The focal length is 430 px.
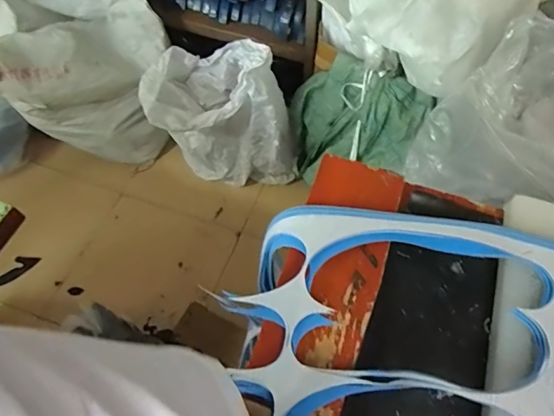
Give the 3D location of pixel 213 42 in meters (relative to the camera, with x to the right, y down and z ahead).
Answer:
(-0.227, -0.601, 1.553)

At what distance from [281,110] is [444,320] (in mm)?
1005

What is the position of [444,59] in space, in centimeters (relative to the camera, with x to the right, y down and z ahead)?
(39.4, -34.9, 96.3)

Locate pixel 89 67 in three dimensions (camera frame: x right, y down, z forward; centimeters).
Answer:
(-60.6, -46.2, 144.2)

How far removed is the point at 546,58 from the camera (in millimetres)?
831

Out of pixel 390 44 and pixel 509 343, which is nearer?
pixel 509 343

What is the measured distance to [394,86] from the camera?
116.5 cm

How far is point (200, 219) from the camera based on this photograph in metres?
1.619

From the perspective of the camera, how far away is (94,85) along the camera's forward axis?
4.707 feet

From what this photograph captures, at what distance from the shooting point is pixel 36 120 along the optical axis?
4.944 ft

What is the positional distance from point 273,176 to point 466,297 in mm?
1206

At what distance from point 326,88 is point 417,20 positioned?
16.53 inches

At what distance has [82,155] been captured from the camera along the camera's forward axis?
5.400 ft

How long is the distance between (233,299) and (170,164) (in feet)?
4.236

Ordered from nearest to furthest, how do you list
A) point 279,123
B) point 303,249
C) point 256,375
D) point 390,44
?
point 256,375 → point 303,249 → point 390,44 → point 279,123

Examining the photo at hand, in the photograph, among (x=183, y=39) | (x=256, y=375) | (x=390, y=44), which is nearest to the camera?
(x=256, y=375)

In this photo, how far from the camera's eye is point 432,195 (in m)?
0.544

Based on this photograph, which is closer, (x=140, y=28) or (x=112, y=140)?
(x=140, y=28)

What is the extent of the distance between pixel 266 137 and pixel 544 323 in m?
1.175

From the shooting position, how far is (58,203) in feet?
5.178

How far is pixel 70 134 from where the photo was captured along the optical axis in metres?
1.572

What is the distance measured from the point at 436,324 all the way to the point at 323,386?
5.82 inches

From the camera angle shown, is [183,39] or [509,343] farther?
[183,39]
